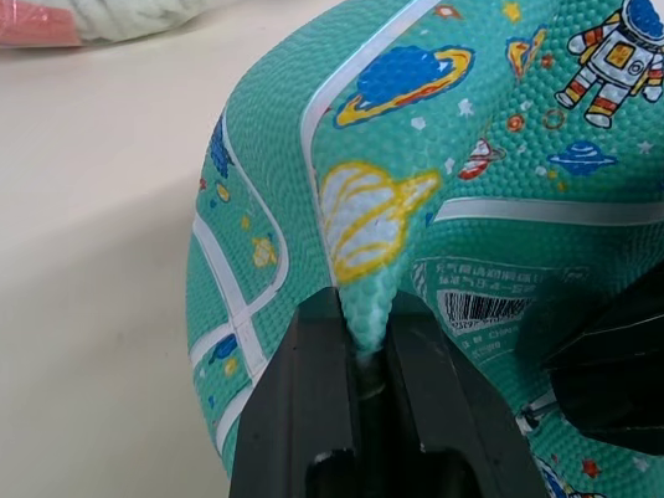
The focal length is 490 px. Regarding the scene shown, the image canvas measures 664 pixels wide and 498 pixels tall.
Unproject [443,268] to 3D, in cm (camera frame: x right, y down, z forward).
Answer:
(3.3, 0.6, 14.6)

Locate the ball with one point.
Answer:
(456, 201)

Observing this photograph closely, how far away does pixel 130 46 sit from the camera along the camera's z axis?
0.378 meters

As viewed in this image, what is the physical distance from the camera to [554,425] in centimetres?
15.0

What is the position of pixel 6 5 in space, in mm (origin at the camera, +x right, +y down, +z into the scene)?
(-223, -167, 322)

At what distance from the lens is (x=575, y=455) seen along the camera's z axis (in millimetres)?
147

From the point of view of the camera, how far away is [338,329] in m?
0.072

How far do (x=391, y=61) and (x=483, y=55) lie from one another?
0.63 inches

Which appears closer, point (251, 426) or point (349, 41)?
point (251, 426)

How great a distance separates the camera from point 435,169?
0.077 m

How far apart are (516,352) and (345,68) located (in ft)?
0.348

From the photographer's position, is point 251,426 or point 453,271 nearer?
point 251,426

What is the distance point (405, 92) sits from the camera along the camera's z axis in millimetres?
82

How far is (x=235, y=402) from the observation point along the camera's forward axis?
0.121 metres

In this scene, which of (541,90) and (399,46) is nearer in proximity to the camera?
(399,46)

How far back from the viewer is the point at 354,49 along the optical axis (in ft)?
0.310

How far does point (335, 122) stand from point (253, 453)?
55 millimetres

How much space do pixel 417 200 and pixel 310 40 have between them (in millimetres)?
54
